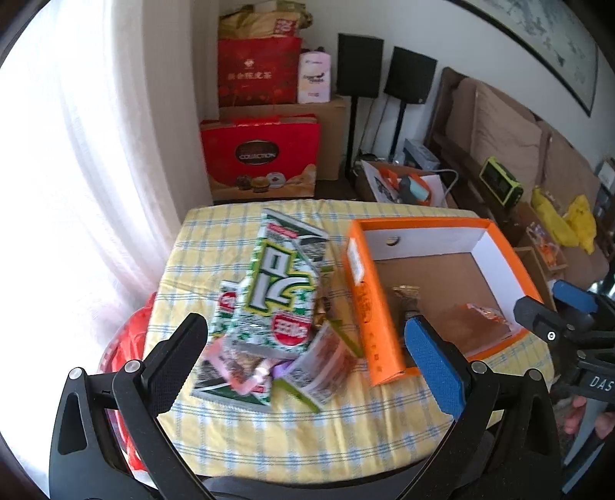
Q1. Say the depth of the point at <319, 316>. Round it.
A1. ~22 centimetres

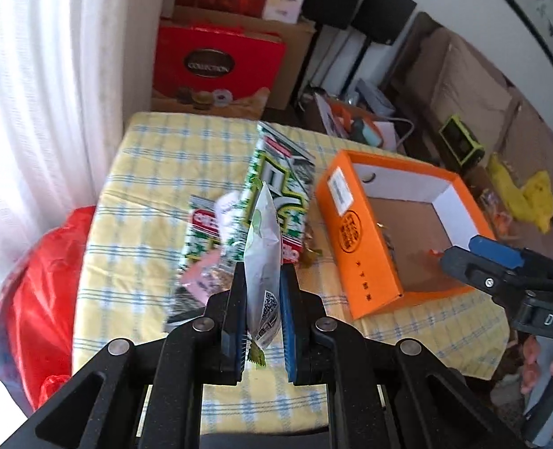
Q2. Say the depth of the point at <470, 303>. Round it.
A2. ~32 centimetres

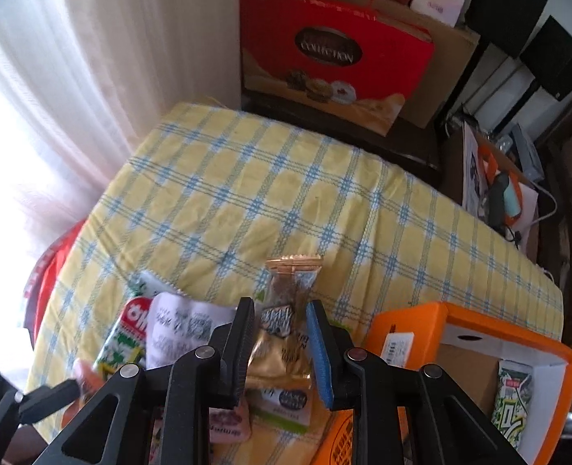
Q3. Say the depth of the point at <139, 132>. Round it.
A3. ~21 centimetres

